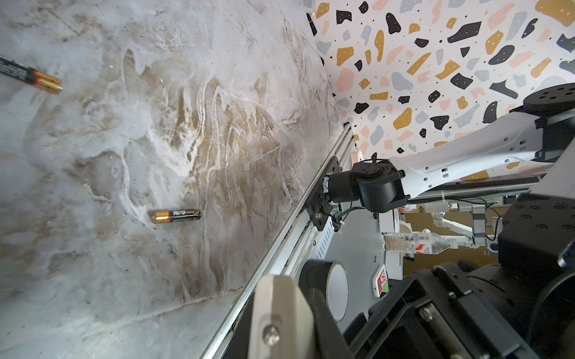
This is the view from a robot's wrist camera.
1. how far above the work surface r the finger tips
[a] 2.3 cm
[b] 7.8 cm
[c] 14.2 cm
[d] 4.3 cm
c
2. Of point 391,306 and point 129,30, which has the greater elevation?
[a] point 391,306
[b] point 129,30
a
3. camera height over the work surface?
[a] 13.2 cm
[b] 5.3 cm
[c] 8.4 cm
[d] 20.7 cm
d
